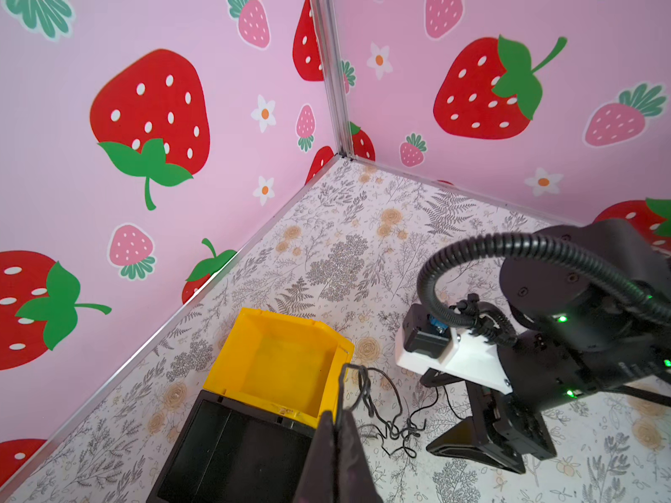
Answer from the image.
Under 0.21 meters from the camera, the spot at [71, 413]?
nope
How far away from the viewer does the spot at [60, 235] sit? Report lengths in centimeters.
40.2
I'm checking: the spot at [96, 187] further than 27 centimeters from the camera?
yep
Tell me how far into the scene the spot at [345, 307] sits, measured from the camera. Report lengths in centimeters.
50.0
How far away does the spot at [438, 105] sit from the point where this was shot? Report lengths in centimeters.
58.1
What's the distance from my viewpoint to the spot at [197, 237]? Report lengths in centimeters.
56.6
